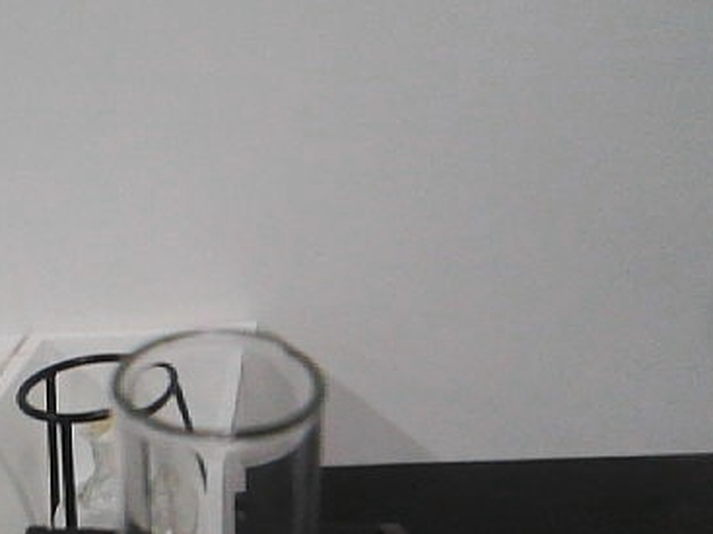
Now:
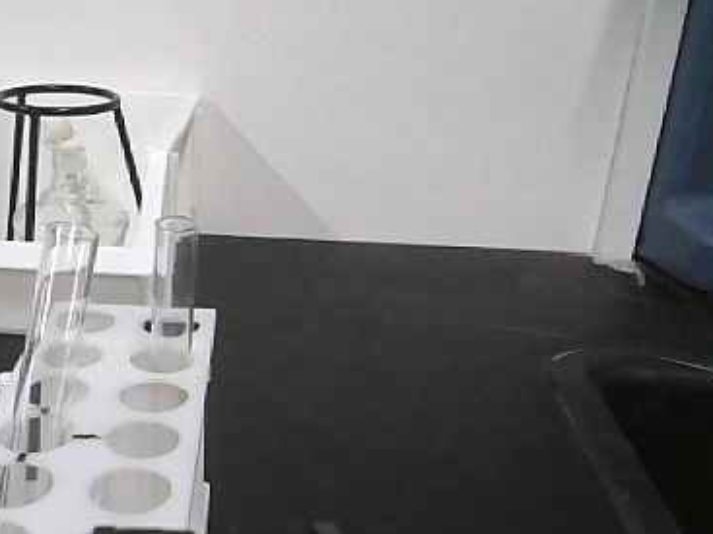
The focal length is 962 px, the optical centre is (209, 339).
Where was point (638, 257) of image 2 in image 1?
out of view
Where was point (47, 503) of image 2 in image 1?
out of view
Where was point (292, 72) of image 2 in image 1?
[360, 287]
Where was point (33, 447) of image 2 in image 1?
out of view
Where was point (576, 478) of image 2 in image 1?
out of view
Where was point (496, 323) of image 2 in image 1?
out of view
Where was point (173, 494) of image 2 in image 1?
out of view
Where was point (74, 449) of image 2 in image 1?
out of view
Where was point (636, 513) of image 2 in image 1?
out of view
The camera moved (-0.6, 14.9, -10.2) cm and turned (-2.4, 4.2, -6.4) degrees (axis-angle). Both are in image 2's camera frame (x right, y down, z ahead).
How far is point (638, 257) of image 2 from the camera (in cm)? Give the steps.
In image 1: out of view, so can't triangulate
Depth ≈ 72.3 cm
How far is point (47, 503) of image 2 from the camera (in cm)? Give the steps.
In image 1: out of view, so can't triangulate
Depth ≈ 26.9 cm
